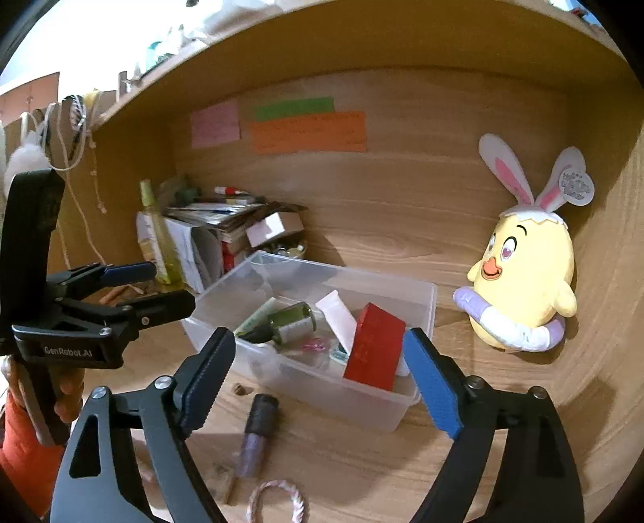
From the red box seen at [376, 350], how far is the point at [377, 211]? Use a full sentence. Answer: The segment joining the red box seen at [376, 350] and the point at [377, 211] has a length of 9 inches.
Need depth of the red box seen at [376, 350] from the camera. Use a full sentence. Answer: The depth at the red box seen at [376, 350] is 10 inches.
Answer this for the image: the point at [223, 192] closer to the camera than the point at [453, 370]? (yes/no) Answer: No.
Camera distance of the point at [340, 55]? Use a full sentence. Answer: From the viewpoint of this photo, the point at [340, 55] is 9 inches away.
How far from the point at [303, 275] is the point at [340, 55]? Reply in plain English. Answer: Straight-line distance, the point at [340, 55] to the point at [303, 275]: 12 inches.
